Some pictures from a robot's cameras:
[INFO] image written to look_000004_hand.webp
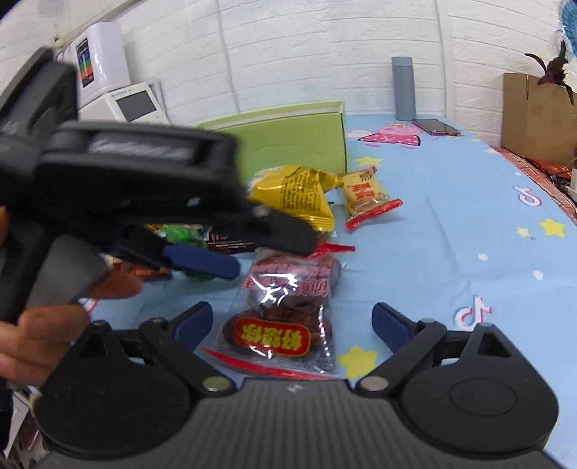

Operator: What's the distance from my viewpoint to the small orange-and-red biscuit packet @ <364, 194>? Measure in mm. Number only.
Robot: 252
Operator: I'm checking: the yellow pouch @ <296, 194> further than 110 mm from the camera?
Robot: yes
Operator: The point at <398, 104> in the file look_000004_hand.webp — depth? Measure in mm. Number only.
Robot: 630
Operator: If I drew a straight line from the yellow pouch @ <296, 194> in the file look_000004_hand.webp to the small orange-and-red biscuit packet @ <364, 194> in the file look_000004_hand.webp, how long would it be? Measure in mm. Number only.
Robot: 90
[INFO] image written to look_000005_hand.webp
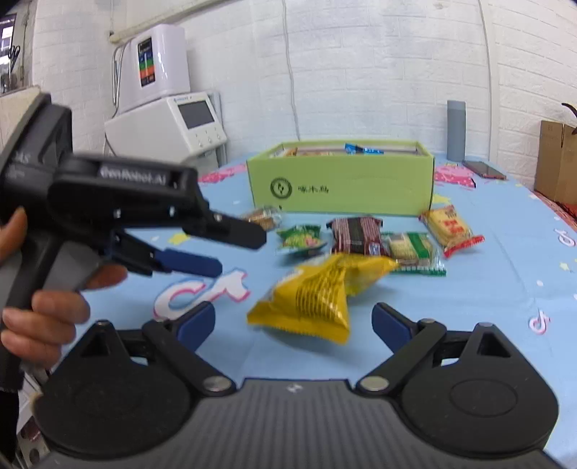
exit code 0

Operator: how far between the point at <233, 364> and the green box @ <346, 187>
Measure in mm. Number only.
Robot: 283
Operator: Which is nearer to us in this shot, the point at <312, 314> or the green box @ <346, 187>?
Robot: point at <312, 314>
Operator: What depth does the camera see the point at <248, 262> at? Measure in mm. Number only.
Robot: 318
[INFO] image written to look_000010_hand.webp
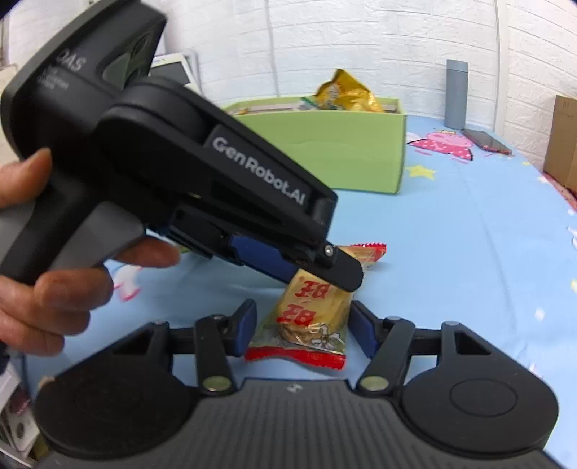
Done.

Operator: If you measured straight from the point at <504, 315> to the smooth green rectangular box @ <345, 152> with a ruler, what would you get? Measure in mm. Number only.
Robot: 219
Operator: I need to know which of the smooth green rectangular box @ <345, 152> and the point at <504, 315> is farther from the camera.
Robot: smooth green rectangular box @ <345, 152>
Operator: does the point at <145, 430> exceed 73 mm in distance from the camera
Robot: no
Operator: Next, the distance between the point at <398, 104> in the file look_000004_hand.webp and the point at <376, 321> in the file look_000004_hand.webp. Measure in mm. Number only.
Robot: 690
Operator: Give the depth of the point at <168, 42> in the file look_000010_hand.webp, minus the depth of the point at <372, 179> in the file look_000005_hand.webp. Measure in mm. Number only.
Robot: 354
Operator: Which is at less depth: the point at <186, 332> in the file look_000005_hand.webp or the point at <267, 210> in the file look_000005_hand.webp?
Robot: point at <186, 332> in the file look_000005_hand.webp
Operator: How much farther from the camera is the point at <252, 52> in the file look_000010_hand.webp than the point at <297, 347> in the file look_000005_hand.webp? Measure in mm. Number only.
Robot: 485
